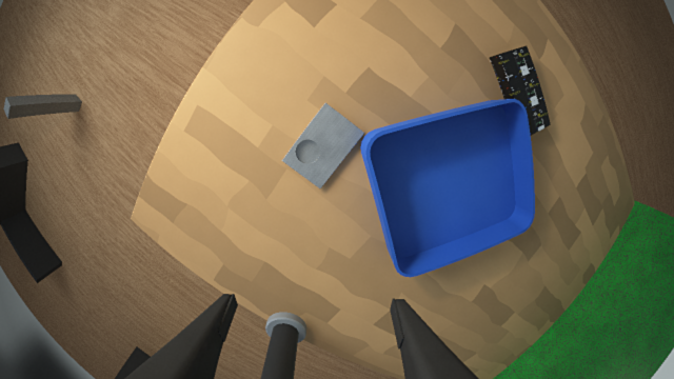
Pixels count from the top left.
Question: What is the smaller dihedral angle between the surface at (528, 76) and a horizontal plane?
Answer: 0°.

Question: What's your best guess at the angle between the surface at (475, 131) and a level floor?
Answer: 0°.

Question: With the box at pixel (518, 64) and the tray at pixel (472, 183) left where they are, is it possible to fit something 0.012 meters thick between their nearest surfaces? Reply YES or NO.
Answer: NO.

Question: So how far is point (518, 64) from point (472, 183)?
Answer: 0.242 meters.

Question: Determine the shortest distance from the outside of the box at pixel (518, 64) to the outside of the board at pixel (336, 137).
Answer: 0.277 meters.

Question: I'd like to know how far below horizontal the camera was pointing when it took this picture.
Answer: 75°.

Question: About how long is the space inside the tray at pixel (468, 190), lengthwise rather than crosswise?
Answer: 0.280 meters.

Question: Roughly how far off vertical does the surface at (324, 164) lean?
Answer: 90°.

